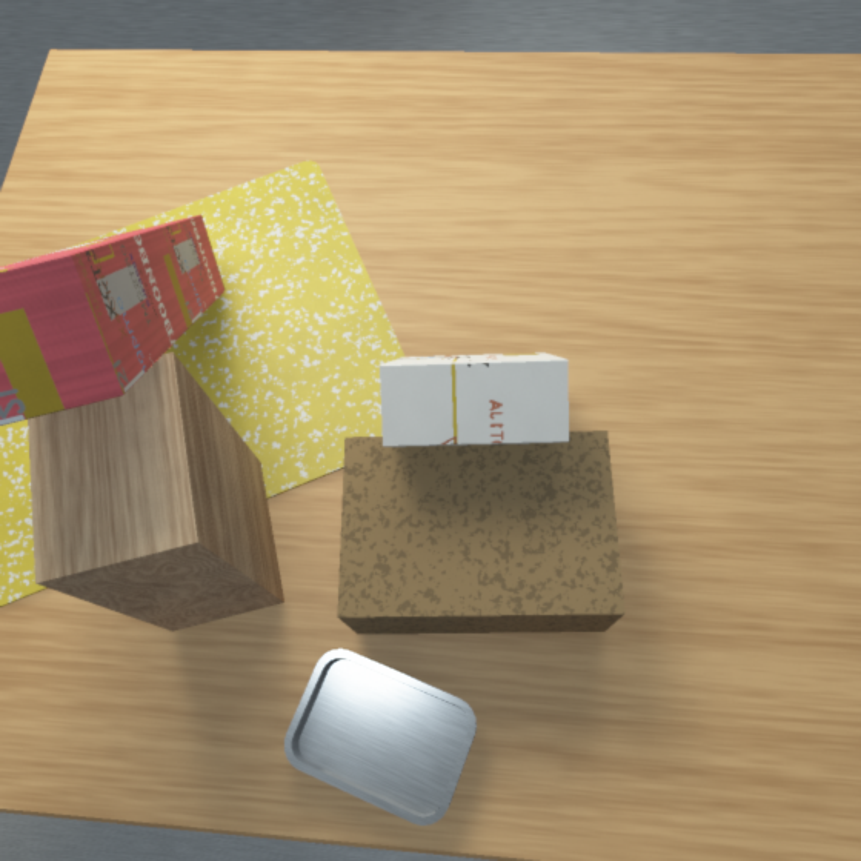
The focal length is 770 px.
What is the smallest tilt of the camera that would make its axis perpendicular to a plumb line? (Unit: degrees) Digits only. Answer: 68
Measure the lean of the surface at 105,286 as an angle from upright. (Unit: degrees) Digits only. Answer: 0
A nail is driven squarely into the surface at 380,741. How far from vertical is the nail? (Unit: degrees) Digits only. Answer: 0
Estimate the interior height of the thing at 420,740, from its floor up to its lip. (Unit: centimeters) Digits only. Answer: 1.6
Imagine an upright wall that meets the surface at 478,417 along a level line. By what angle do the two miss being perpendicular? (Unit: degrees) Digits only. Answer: 29
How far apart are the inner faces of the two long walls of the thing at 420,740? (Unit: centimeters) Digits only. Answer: 5.2
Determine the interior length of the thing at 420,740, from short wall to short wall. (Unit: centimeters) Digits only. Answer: 7.7
